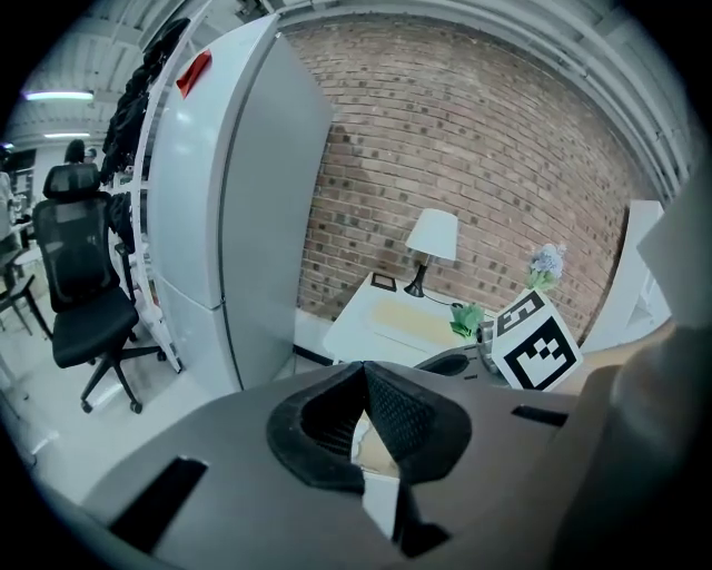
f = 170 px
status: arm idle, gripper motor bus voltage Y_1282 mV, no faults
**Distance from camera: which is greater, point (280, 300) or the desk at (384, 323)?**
point (280, 300)

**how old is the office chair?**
Can't tell from a photo.

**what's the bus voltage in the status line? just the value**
Y_1282 mV

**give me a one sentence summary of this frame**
A fisheye view over a gripper shows a white table with a lamp and plants against a brick wall, next to a tall pale cabinet or fridge and a black office chair.

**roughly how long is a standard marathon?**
A marathon is about 42.2 km long.

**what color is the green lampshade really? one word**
White

